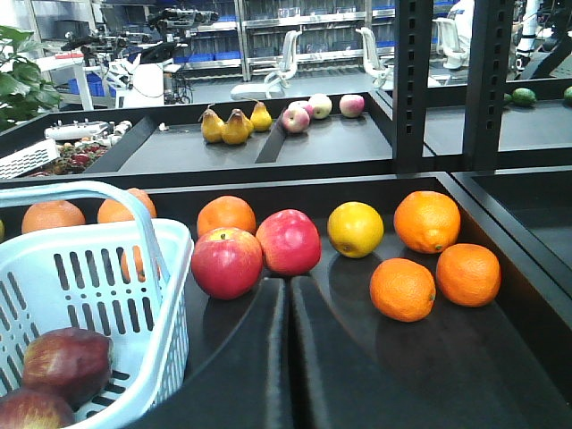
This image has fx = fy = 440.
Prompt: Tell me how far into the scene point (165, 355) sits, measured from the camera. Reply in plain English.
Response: Along the camera's viewing axis, point (165, 355) is 31.0 cm out.

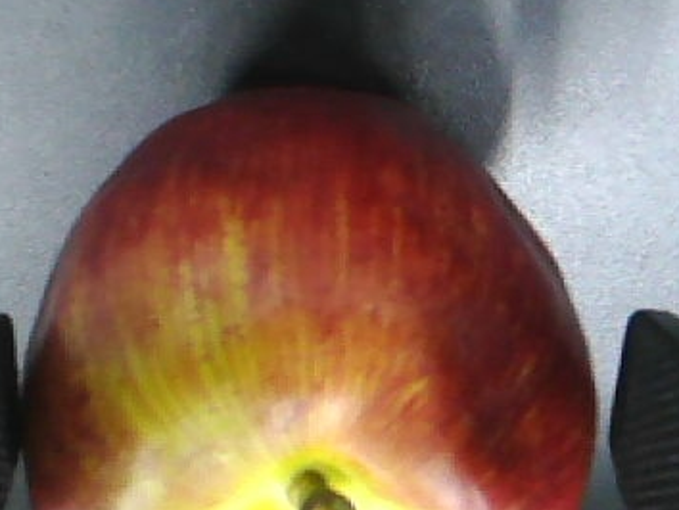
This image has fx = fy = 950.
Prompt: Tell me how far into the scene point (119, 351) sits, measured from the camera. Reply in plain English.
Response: Along the camera's viewing axis, point (119, 351) is 10.1 cm out.

